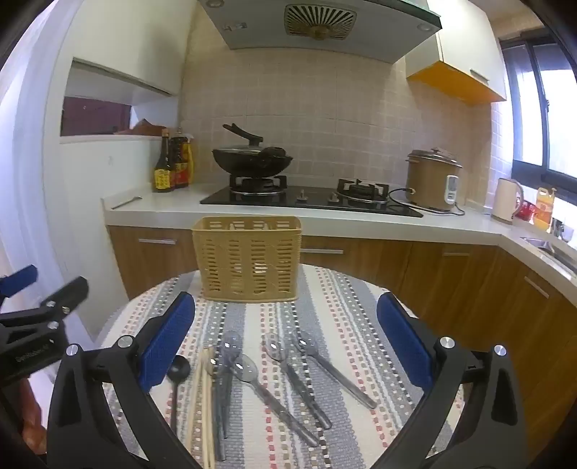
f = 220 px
The spot at pixel <152, 81> has a depth from the camera of 658 mm.
From where the picture was taken, the spot at pixel <236, 119> is about 993 mm away.
The photo places the spot at pixel <315, 254> at a depth of 597 mm.
The spot at pixel <268, 89> lies at roughly 936 mm from the camera.
In the real scene, the spot at pixel <389, 288> and the spot at pixel <152, 81> are separated by 1247 mm, point to point.
In this image, the depth of the spot at pixel <389, 288> is roughly 654 mm.
